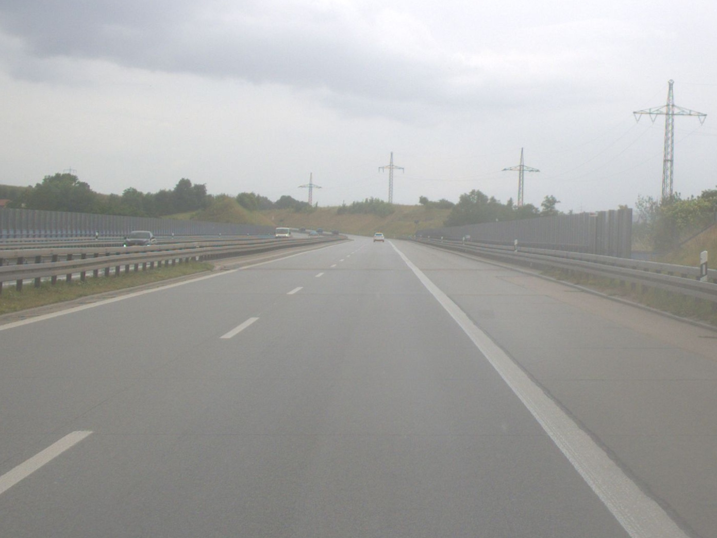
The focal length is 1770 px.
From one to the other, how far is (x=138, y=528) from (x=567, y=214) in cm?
7066

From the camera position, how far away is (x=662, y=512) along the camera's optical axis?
9.56m

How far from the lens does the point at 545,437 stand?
514 inches

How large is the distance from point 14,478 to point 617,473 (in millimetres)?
3758

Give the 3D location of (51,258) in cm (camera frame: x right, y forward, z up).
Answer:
(-721, 4165, 24)

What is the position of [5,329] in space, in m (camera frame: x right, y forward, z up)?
(-5.21, 26.24, -0.89)

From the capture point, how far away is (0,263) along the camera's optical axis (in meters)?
36.4

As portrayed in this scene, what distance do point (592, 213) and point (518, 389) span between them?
51252mm

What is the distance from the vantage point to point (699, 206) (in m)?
55.2

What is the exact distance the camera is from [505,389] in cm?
1694

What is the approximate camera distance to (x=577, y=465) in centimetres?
1159

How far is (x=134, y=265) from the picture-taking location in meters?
52.7

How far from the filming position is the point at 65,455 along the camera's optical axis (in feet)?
39.3

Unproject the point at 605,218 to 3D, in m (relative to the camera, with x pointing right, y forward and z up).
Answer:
(9.02, 64.22, 1.83)

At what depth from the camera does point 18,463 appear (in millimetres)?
11462
